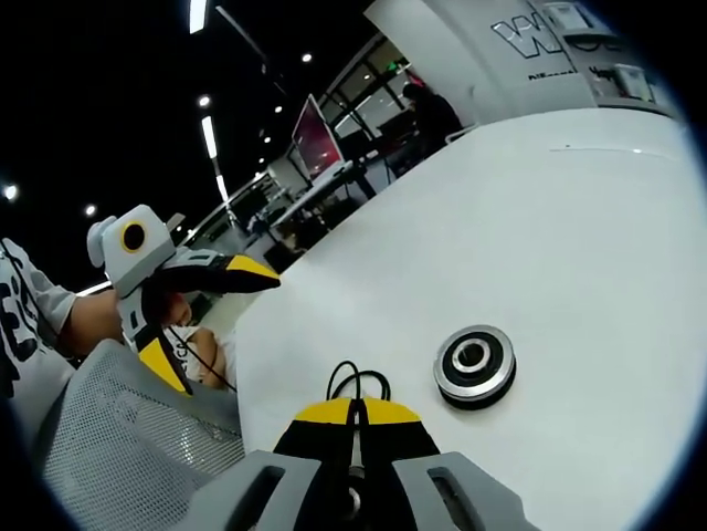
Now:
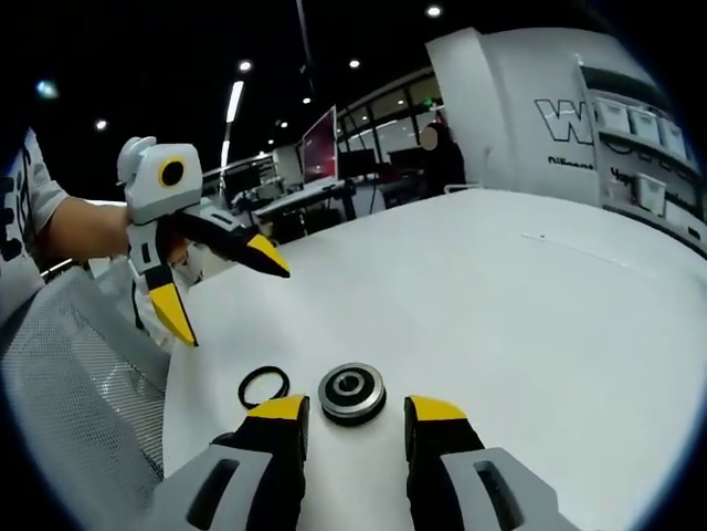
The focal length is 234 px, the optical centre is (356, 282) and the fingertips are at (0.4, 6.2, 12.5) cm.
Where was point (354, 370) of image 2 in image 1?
[471, 335]
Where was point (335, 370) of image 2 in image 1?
[447, 342]
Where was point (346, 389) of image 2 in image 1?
[469, 364]
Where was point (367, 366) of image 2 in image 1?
[484, 328]
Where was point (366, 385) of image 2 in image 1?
[493, 353]
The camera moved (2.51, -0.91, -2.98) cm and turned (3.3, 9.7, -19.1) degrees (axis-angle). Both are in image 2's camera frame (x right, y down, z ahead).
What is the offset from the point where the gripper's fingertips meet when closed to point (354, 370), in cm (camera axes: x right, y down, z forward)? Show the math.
Same point in image 1: (471, 335)
Lens distortion: too large to triangulate
Depth ≈ 14.5 cm
Right of the camera ≈ -0.1 cm
Down from the camera ≈ 5.7 cm
Offset = (right, down, depth) − fingertips = (-0.1, 5.7, 14.5) − (0.4, 6.2, 12.5) = (-0.5, -0.5, 2.0) cm
Would the fingertips close on that exact spot? no
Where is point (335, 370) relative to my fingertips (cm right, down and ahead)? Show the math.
Same point in image 1: (447, 342)
Lens distortion: too large to triangulate
Depth ≈ 14.9 cm
Right of the camera ≈ -1.4 cm
Down from the camera ≈ 5.9 cm
Offset = (right, down, depth) − fingertips = (-1.4, 5.9, 14.9) − (0.4, 6.2, 12.5) = (-1.8, -0.3, 2.4) cm
Would the fingertips close on that exact spot? no
